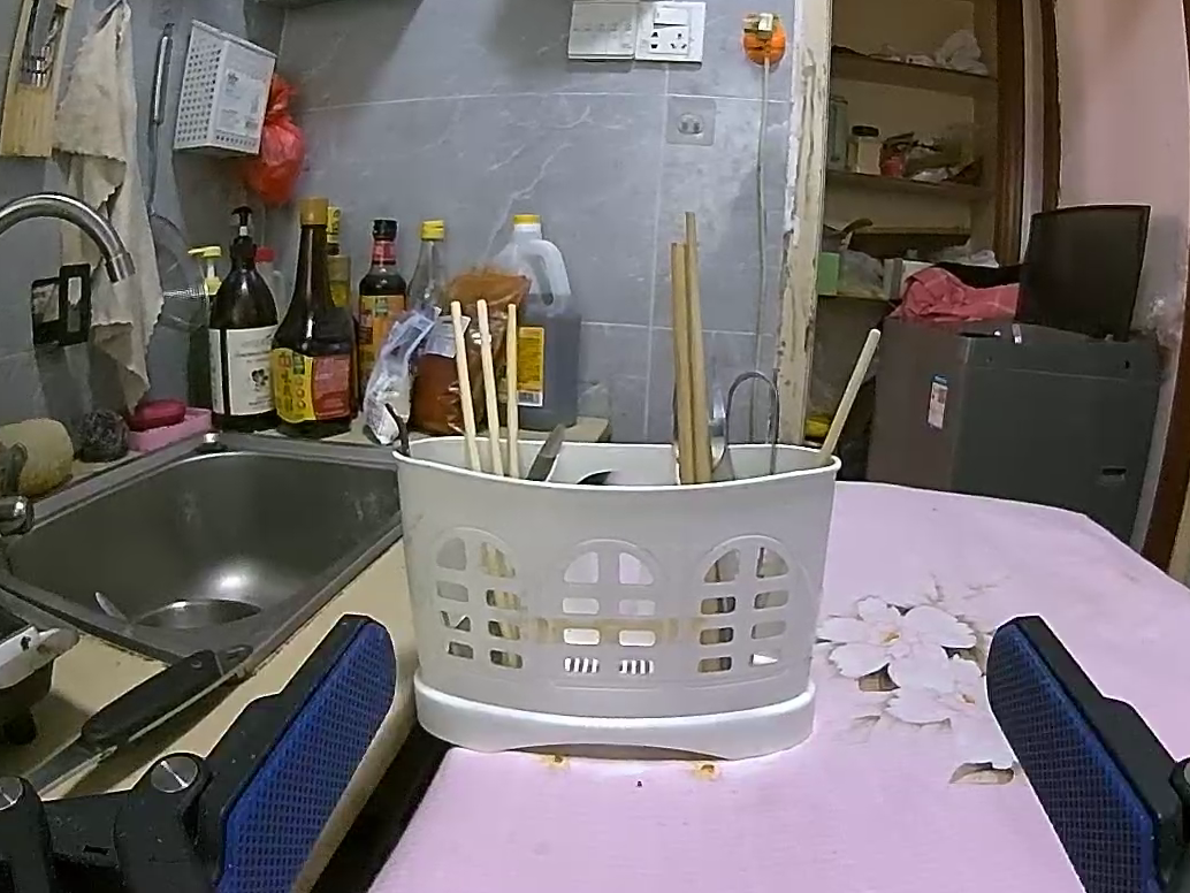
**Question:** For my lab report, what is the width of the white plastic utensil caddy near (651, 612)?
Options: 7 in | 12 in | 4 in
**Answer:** 7 in

